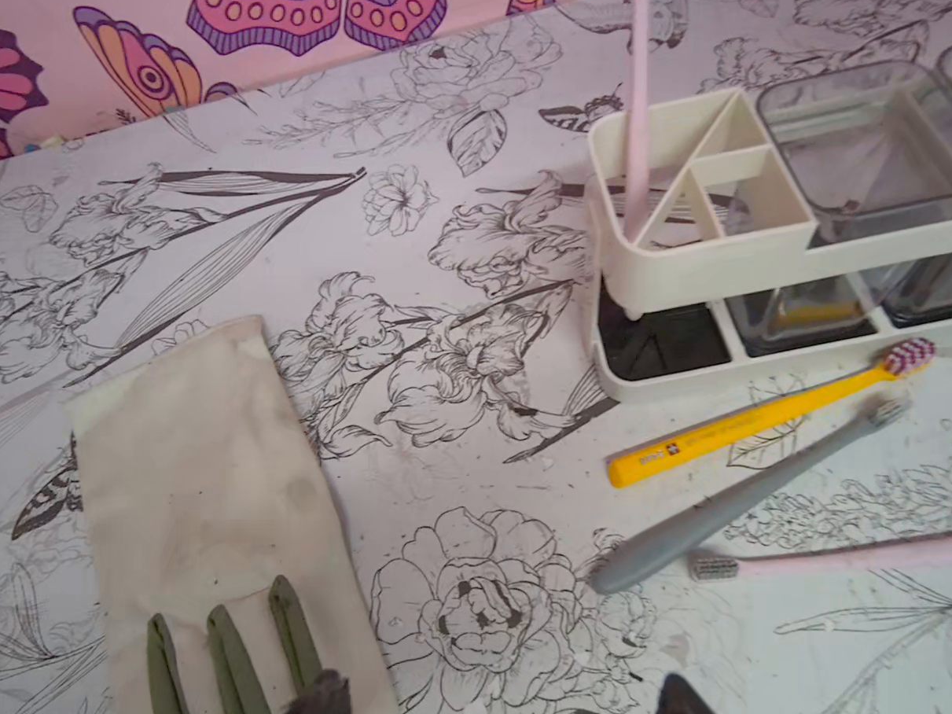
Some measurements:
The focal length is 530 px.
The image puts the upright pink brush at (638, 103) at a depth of 22.6 centimeters.
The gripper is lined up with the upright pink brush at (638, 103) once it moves 5.8 centimeters right and 9.3 centimeters up.
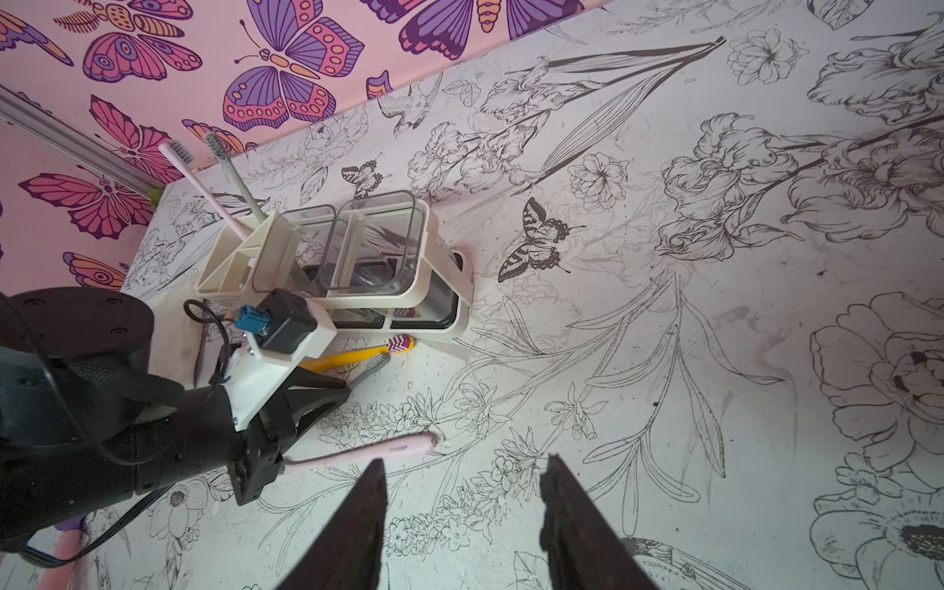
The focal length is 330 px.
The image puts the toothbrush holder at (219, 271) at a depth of 30.7 centimeters.
